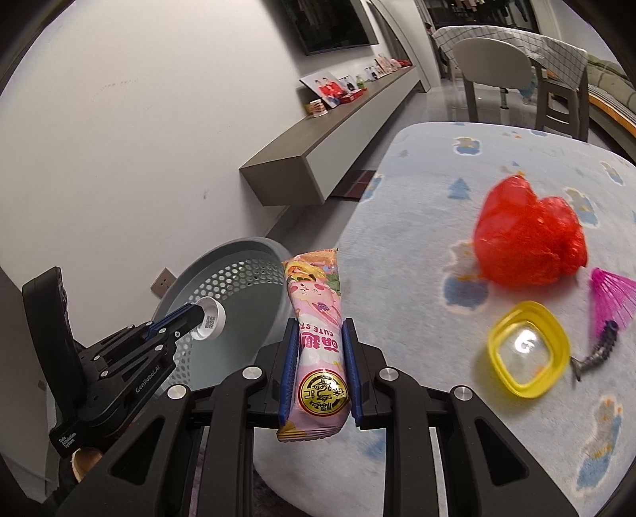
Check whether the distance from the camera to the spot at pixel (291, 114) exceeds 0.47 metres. Yep.
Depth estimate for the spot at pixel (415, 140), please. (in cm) 41.5 centimetres.
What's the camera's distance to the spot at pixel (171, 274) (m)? 0.719 metres.
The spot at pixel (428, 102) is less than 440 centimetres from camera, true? Yep.
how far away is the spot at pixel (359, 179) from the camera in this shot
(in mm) 1218 millimetres.
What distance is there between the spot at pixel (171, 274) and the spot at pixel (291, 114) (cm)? 94.0 centimetres.
